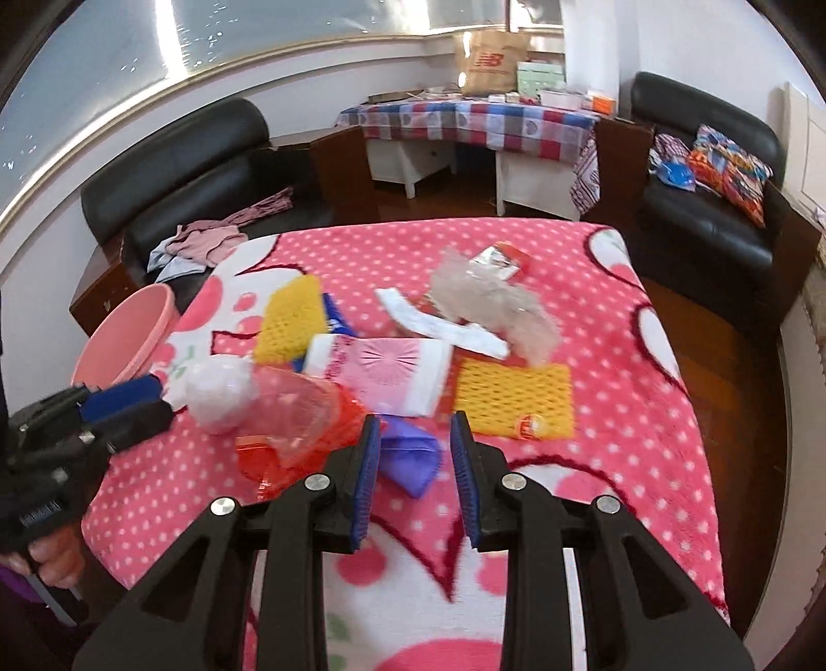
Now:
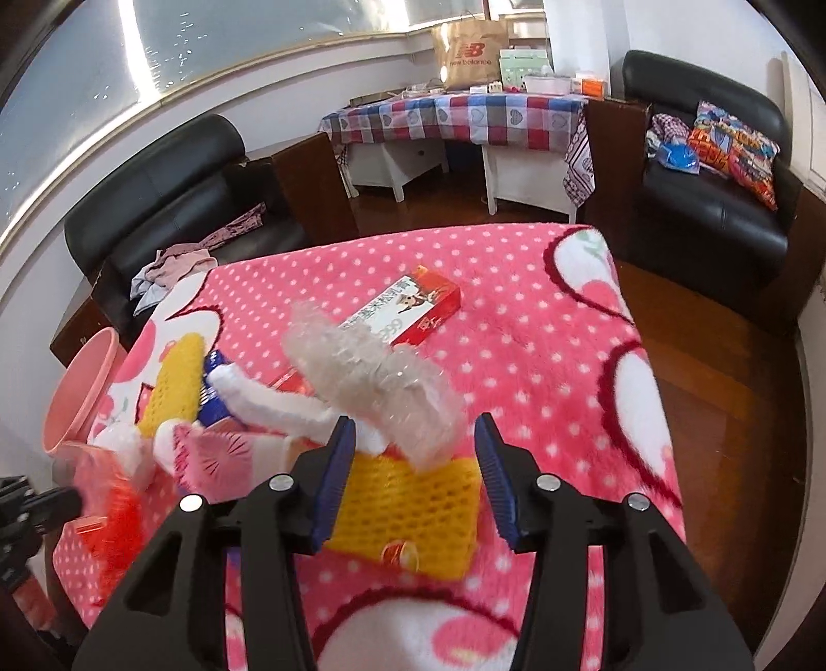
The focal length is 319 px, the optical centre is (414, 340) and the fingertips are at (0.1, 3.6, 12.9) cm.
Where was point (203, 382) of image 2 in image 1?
[327, 313]
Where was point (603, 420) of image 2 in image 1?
[635, 344]
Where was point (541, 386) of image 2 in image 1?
[593, 325]
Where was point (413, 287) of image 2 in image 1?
[499, 254]
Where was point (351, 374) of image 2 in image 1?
[492, 299]
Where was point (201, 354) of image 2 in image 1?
[318, 292]
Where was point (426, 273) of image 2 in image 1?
[506, 246]
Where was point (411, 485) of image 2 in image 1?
[530, 379]
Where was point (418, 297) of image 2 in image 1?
[505, 261]
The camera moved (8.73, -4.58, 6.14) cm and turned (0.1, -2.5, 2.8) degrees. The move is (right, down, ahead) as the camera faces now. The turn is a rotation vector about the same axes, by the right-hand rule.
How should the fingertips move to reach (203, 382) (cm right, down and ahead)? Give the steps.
Same point in image 1: (327, 313)
Lens distortion: too large to triangulate
Estimated depth ~ 18.8 cm
Right of the camera ~ -14.9 cm
Down from the camera ~ 3.0 cm
Offset = (right, down, depth) - fingertips = (-14.9, 3.0, 18.8) - (0.1, 3.6, 12.9) = (-15.0, -0.6, 5.9) cm
Between the fingers? no
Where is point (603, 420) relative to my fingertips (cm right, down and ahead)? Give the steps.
Same point in image 1: (635, 344)
Lens distortion: too large to triangulate
Estimated depth ~ 13.9 cm
Right of the camera ~ 9.7 cm
Down from the camera ~ 4.1 cm
Offset = (right, down, depth) - fingertips = (9.7, 4.1, 13.9) - (0.1, 3.6, 12.9) = (9.6, 0.5, 1.0) cm
Between the fingers? no
